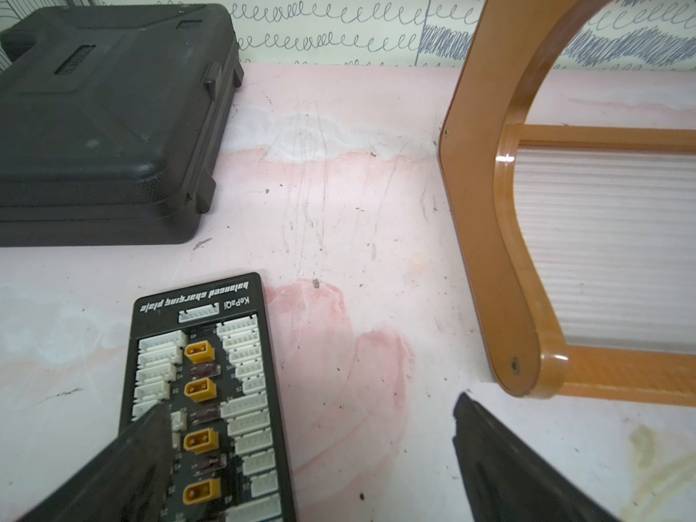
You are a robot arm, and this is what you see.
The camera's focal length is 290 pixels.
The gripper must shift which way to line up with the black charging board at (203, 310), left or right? left
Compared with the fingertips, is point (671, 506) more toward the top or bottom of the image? bottom
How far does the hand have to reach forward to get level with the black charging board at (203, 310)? 6.0 centimeters
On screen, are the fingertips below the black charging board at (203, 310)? yes
